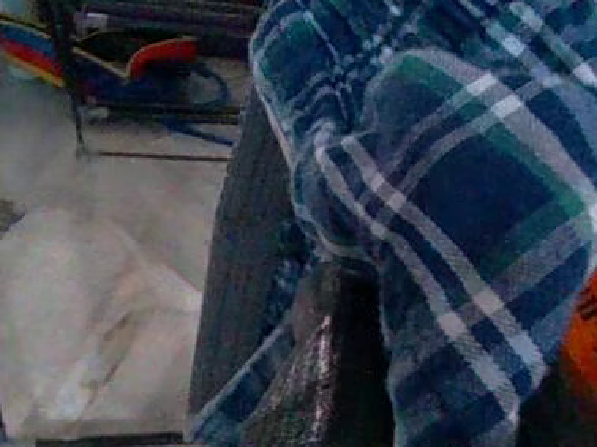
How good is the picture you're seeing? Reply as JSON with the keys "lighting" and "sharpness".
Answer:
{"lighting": "dim", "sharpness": "blurry and grainy"}
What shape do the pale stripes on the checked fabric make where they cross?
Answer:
They form roughly rectangular checks, bent by the folds in the cloth.
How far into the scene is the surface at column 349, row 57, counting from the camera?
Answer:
9.4 cm
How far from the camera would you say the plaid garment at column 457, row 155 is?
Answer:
5.8 cm
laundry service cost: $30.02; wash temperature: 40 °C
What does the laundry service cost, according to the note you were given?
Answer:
$30.02
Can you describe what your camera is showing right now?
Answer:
A crumpled blue, green and white plaid garment hangs over something dark grey on the right, with a pale, blurry area and some colourful items to the left.
